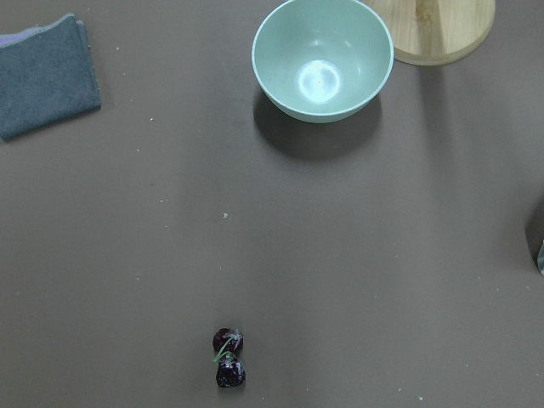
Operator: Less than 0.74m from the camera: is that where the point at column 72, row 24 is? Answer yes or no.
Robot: yes
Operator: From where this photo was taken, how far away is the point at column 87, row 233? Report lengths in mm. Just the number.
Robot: 407
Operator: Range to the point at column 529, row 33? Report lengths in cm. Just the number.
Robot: 42.5
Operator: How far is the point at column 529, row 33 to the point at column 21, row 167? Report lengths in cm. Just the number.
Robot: 57.4
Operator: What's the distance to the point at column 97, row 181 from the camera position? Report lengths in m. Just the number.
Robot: 0.420
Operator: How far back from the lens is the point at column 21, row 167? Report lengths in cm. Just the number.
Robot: 43.0
